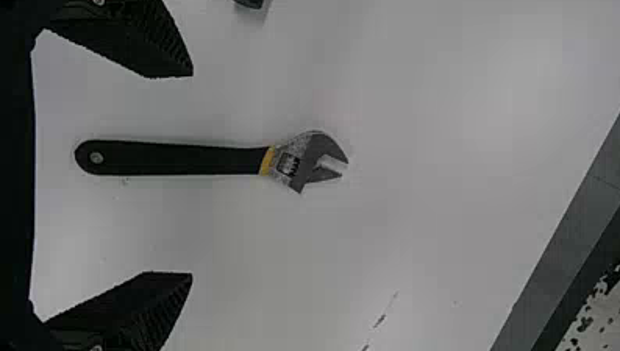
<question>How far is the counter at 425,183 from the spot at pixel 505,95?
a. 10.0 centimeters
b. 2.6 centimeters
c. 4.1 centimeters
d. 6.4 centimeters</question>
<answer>a.</answer>
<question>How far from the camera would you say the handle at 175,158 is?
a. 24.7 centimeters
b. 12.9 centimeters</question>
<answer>a.</answer>
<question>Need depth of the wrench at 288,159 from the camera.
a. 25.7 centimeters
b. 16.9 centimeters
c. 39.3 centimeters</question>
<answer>a.</answer>
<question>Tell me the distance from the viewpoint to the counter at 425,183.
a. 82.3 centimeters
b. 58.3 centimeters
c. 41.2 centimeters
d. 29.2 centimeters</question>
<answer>d.</answer>
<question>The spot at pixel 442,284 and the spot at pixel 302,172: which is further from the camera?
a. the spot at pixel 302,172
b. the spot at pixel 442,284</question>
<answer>b.</answer>
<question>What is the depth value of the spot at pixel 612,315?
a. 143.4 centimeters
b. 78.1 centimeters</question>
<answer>a.</answer>
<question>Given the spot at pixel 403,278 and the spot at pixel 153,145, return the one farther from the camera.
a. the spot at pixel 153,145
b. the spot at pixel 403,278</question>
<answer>b.</answer>
